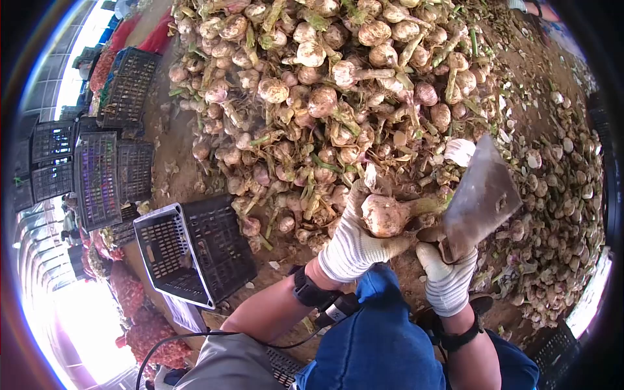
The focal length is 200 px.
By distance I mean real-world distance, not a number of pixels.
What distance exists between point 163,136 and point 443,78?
107.1 centimetres

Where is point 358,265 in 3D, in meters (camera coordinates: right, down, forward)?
(0.047, 0.067, 0.202)

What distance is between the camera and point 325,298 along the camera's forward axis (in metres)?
0.250

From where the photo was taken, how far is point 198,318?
529 millimetres

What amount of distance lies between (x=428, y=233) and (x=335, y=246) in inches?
4.46

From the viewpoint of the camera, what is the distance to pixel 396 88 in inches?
11.56

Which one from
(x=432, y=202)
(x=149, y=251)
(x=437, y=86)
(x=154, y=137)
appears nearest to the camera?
(x=432, y=202)

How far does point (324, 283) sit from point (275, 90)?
0.327 m

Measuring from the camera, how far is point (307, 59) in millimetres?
269

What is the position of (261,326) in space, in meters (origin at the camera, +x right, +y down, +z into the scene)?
(-0.078, 0.185, 0.249)

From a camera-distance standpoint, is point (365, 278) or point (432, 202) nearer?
point (432, 202)

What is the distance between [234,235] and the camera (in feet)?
1.908

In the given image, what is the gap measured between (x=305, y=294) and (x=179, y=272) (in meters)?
0.697

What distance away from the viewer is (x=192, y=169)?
66.2 centimetres

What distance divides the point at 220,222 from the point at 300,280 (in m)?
0.375

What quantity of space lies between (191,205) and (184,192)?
1.130ft

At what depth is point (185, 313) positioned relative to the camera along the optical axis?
55.3 cm

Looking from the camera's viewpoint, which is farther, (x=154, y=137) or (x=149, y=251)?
(x=154, y=137)

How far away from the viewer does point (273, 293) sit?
269mm

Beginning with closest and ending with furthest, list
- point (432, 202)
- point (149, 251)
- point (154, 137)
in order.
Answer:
point (432, 202)
point (149, 251)
point (154, 137)

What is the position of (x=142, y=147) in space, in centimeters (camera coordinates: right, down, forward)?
(-79.5, -25.5, 63.6)

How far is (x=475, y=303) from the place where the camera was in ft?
1.339
